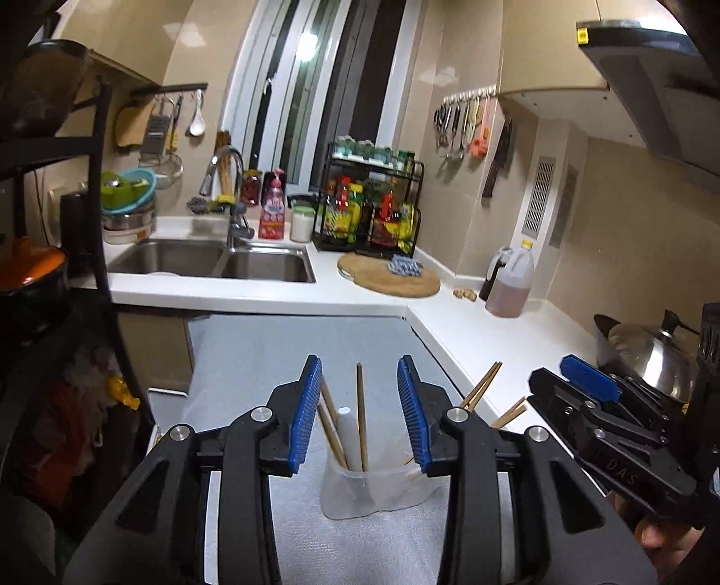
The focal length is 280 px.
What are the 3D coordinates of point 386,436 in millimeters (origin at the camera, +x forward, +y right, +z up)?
(400, 42, -232)

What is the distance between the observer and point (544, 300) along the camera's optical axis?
887mm

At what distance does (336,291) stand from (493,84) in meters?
0.859

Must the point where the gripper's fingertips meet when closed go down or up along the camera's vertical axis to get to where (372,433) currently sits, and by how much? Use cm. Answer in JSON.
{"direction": "down", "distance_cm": 19.1}

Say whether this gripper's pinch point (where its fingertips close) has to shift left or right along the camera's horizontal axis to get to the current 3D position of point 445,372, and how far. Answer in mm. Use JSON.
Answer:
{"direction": "right", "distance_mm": 186}

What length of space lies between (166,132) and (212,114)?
21.2 cm

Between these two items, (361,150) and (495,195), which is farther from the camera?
(361,150)

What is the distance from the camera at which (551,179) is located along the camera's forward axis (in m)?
0.712

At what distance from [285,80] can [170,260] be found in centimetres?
91.7

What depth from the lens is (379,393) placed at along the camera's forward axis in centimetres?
49.1

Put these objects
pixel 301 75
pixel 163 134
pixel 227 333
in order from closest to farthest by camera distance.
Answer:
pixel 227 333 → pixel 163 134 → pixel 301 75

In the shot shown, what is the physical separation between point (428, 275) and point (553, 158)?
0.633m

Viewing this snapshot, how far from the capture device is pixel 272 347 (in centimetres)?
55.2

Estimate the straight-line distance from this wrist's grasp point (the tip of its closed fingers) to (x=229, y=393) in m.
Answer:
0.385

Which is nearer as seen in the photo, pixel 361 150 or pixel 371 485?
pixel 371 485

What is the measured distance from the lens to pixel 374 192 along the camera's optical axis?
1.105m

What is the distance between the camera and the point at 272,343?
562mm

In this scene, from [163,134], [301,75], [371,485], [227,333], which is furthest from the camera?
[301,75]

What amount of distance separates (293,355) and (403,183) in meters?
0.913

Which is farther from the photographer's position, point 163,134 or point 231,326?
point 163,134

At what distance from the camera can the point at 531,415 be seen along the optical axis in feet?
1.334

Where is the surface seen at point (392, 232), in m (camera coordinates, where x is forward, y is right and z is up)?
(1.093, 0.127, 0.241)

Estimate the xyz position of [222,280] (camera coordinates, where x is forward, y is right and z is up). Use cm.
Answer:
(67.0, -36.6, 3.1)

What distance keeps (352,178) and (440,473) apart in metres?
1.138

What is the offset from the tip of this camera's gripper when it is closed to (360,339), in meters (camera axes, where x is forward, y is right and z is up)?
(0.505, 0.001, -0.075)

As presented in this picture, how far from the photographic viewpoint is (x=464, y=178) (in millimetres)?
851

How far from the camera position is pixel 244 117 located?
3.206 feet
